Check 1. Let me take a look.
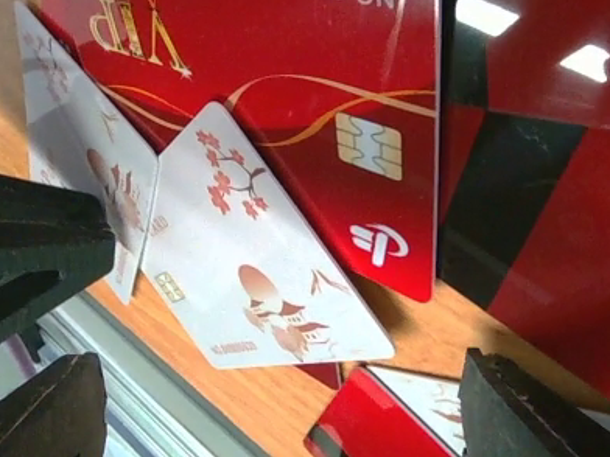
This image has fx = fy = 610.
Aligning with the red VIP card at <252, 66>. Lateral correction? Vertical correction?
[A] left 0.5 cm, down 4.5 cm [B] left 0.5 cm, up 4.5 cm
B
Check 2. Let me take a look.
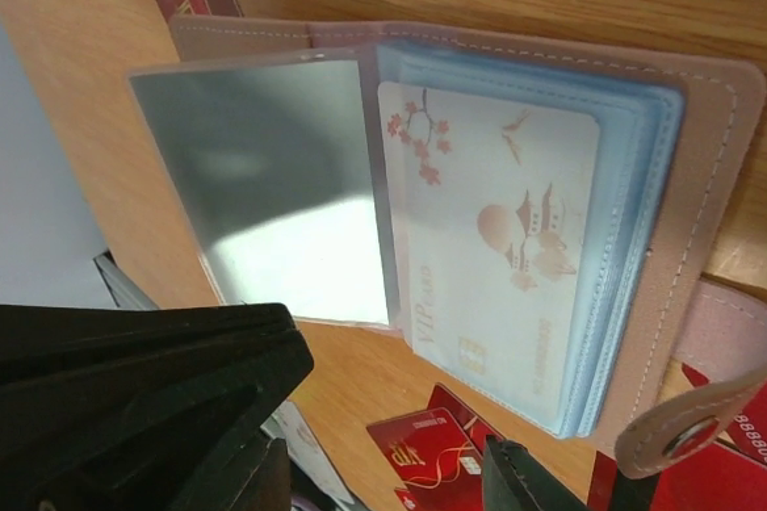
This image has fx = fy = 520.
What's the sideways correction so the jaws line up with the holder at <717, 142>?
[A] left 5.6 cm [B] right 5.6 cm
B
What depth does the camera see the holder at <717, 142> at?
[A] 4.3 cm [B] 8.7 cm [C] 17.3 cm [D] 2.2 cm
B
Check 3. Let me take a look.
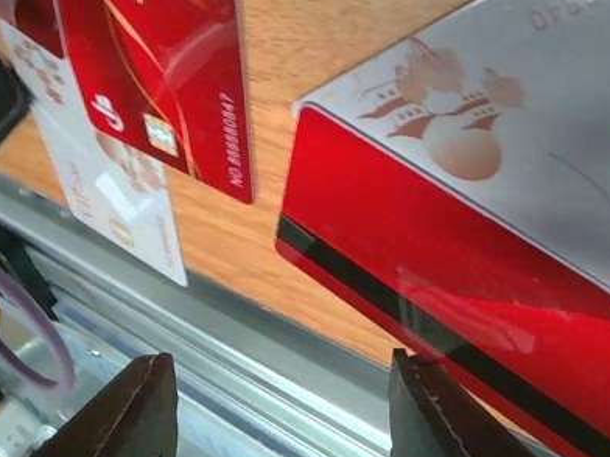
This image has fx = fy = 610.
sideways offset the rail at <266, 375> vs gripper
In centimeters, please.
left 0.5 cm
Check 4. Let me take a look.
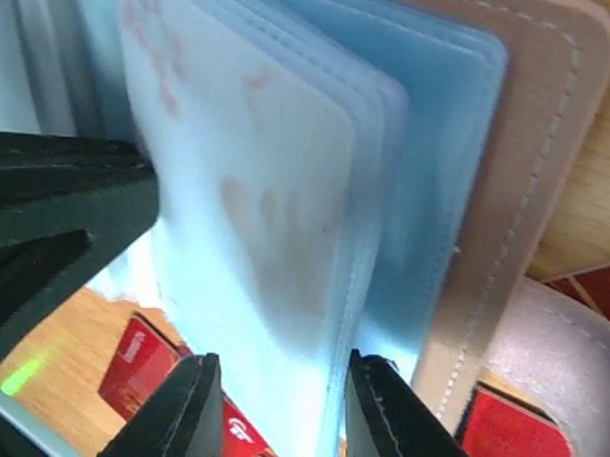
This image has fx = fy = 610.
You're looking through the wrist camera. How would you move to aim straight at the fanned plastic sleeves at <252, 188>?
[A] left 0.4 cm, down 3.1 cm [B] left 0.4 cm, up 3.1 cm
B
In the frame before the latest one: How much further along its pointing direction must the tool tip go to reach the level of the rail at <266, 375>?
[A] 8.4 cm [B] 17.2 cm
A
